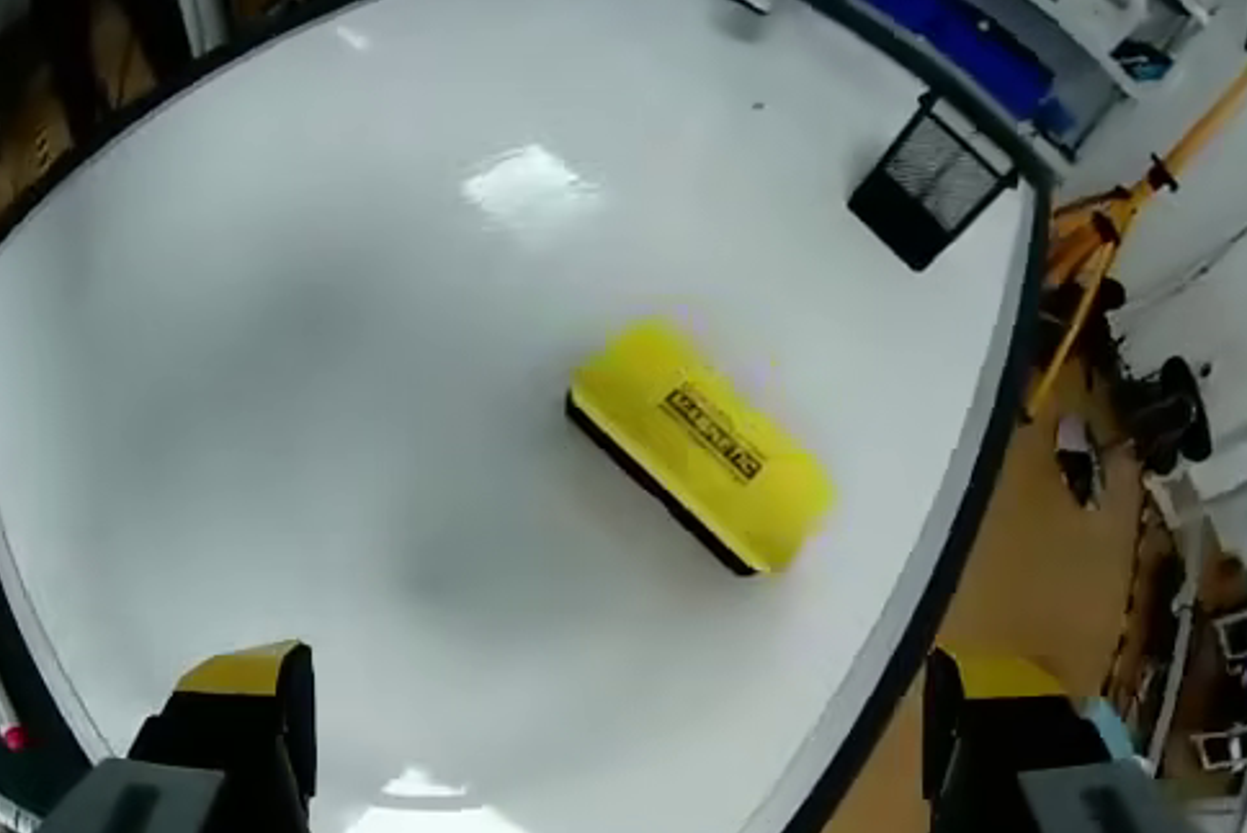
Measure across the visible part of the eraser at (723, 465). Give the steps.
Physical size ≈ 10.9 cm
Opposite edges: (600, 350), (805, 542)
Size in the image = √((805 - 600)² + (542 - 350)²) = 281 px
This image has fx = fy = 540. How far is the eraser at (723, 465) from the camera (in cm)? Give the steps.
Distance from the camera = focal length × physical size / size in the image = 540 × 10.9 / 281 = 20.9 cm
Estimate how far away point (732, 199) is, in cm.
30.1
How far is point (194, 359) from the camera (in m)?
0.196
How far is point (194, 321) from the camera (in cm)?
20.2
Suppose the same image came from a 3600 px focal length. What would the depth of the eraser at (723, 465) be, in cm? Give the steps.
Distance from the camera = focal length × physical size / size in the image = 3600 × 10.9 / 281 = 139.6 cm
